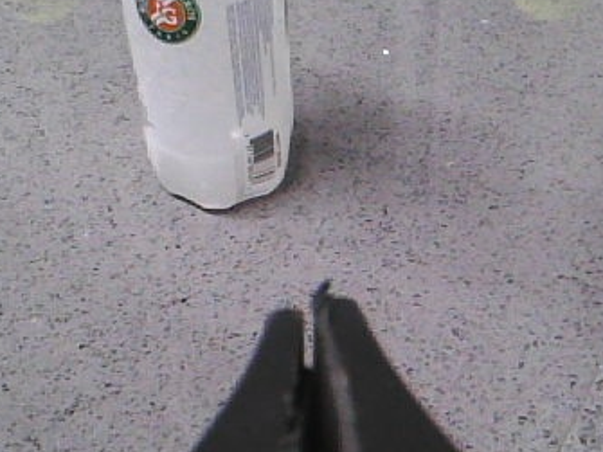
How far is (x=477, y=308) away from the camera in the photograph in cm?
38.8

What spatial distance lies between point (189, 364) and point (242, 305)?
0.037 meters

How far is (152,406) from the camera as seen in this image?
0.359 meters

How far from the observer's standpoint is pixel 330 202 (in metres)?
0.440

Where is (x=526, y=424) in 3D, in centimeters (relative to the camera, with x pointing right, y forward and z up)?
(8.5, 34.8, -7.4)

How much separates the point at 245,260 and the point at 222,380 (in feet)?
0.218

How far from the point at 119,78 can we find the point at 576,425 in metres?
0.321

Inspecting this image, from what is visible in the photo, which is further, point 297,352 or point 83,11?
point 83,11

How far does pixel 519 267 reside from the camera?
40.4 centimetres

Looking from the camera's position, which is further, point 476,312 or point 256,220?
point 256,220

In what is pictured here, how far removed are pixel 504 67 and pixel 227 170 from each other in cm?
19.6

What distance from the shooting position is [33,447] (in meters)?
0.348

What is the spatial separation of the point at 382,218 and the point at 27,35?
28.0cm

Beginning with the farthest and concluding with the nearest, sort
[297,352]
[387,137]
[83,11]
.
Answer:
[83,11]
[387,137]
[297,352]

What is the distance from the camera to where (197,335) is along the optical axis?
0.383 metres

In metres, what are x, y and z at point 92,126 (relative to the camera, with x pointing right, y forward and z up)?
(-0.116, 0.489, 0.055)

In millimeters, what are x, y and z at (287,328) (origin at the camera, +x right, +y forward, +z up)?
(-2, 107, -12)

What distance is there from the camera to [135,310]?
39.4 centimetres

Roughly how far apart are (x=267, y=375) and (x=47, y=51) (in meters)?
0.494

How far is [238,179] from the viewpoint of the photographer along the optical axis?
16.65 inches

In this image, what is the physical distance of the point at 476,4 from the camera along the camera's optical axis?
57.1 cm

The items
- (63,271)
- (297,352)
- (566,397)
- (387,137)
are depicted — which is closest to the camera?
(297,352)

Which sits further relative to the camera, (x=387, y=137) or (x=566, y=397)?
(x=387, y=137)
